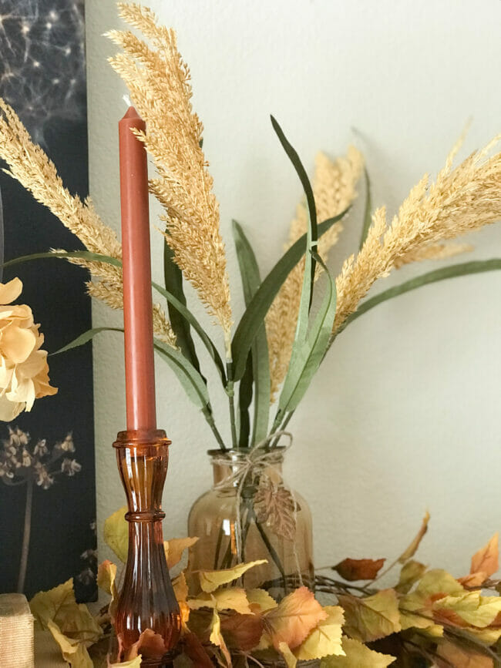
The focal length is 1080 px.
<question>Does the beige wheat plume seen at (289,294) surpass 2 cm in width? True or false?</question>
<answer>true</answer>
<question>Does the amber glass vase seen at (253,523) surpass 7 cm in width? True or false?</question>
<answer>true</answer>
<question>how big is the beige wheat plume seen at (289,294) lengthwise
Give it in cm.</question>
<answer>It's about 23.6 cm long.</answer>
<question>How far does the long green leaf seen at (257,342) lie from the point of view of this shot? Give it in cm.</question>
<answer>It's about 88.0 cm away.</answer>
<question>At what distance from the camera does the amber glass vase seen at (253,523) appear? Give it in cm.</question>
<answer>Somewhere near 82.6 cm.</answer>
